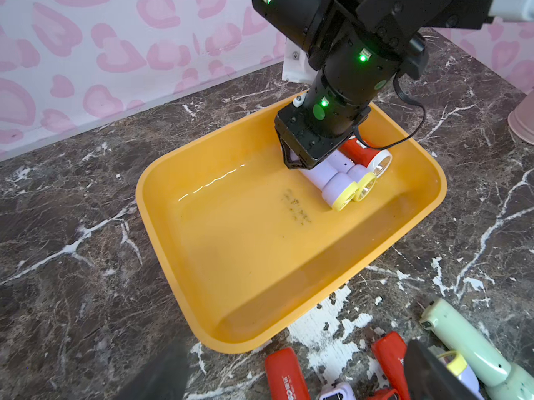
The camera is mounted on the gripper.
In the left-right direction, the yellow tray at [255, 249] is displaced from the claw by 5.4 cm left.
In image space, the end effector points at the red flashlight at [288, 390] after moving down.
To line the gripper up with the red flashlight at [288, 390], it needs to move 0.6 cm left.
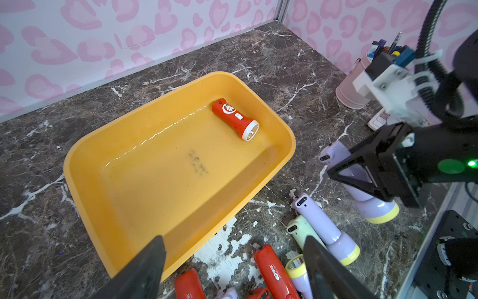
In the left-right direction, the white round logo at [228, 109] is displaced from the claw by 1.3 cm left.
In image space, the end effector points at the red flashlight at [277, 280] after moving down.
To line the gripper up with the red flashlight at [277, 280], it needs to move 6.5 cm right.
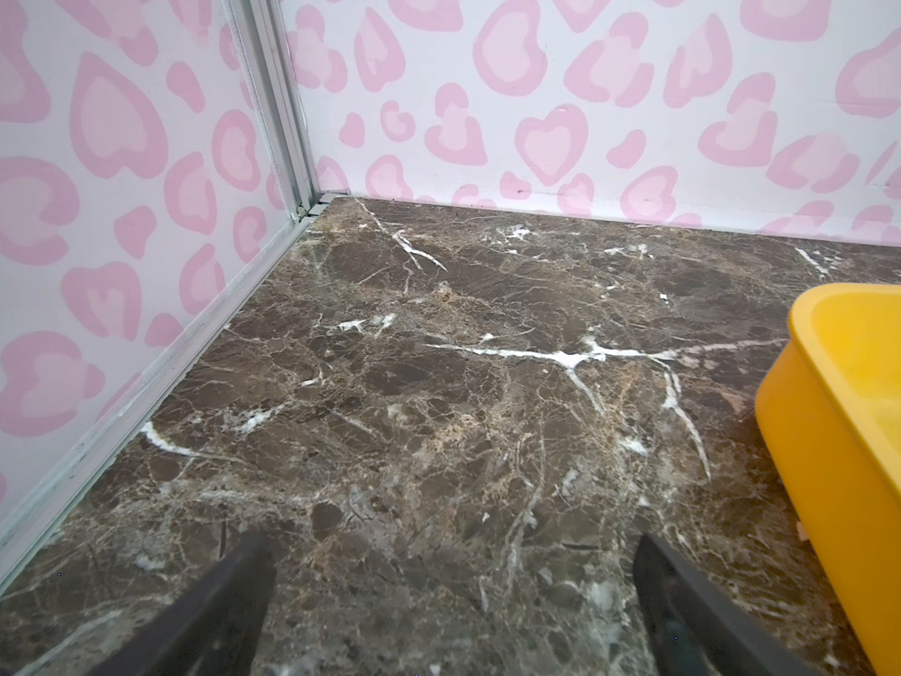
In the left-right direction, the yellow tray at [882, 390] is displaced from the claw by 25.5 cm right.
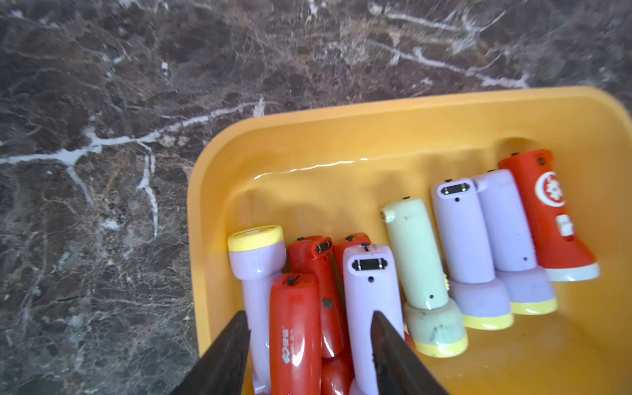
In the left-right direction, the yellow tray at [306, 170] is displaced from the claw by 0.3 cm left.
